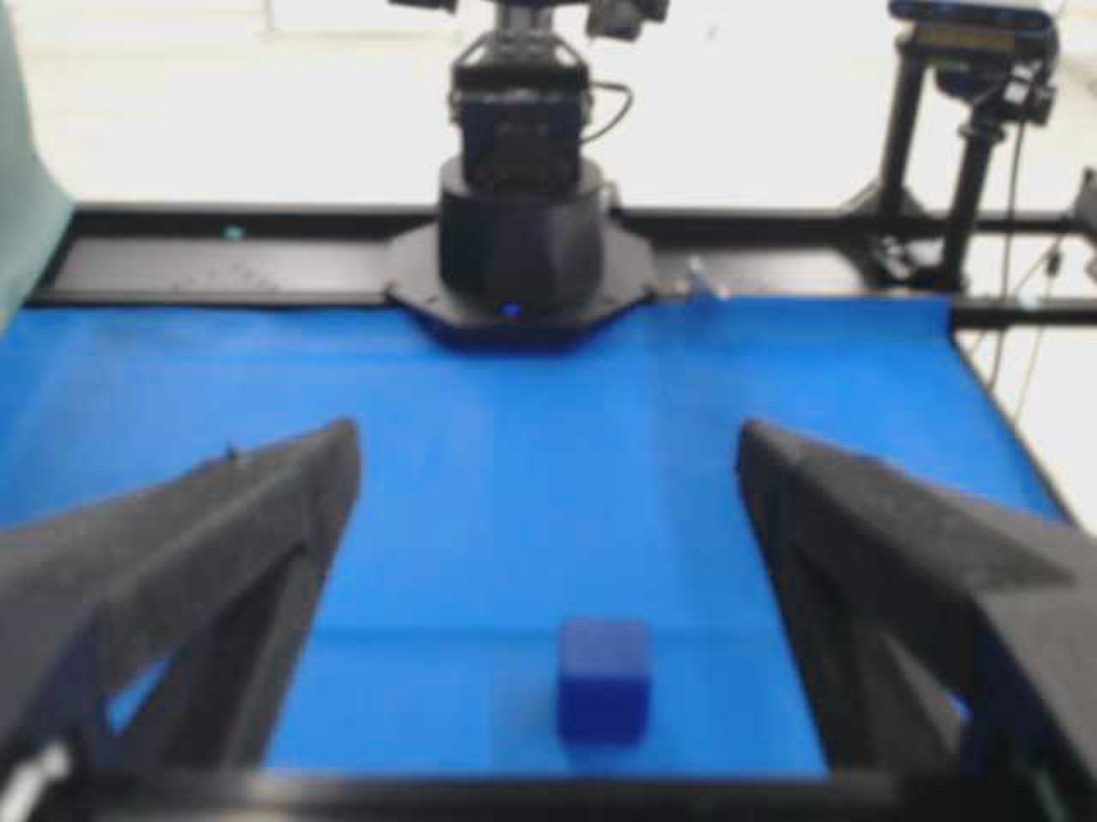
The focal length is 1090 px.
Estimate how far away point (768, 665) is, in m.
0.518
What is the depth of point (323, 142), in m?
3.122
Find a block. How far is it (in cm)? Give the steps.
Pixel: (605, 677)
Edge pixels: (600, 745), (607, 620)
Span in pixels = √((607 - 600)² + (745 - 620)²) = 125 px
Physical span ≈ 5.4 cm
Distance = focal length · physical span / span in pixels = 1090 · 5.4 / 125 = 47.1 cm
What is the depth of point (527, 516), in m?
0.613
